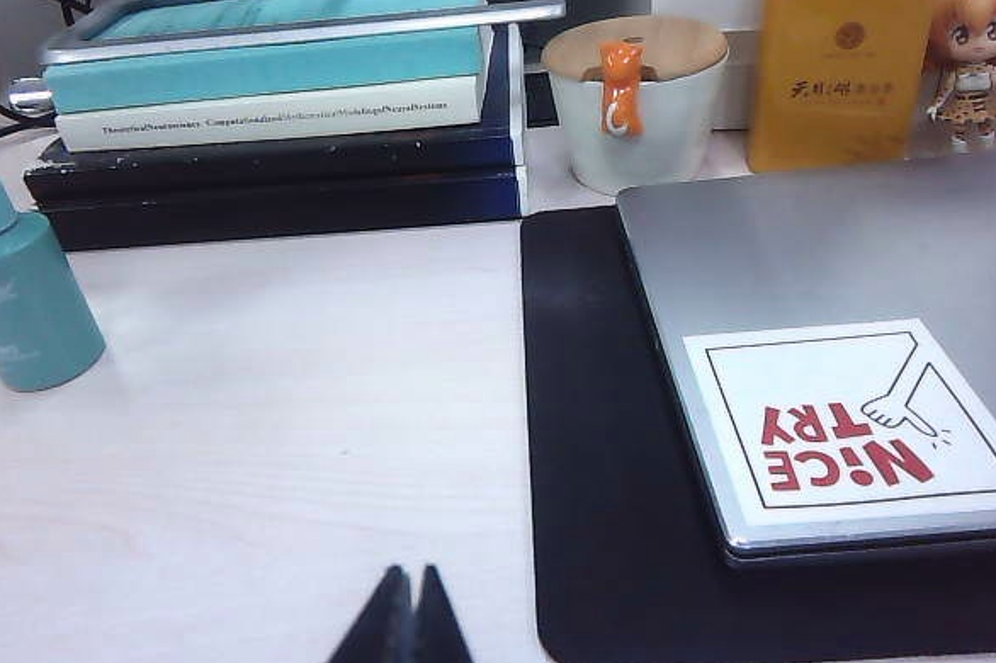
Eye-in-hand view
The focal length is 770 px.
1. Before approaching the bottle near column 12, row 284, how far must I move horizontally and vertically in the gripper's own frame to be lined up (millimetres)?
left 200 millimetres; down 94 millimetres
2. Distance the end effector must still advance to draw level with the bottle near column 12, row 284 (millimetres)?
approximately 214 millimetres
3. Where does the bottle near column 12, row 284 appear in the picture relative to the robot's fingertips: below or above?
above
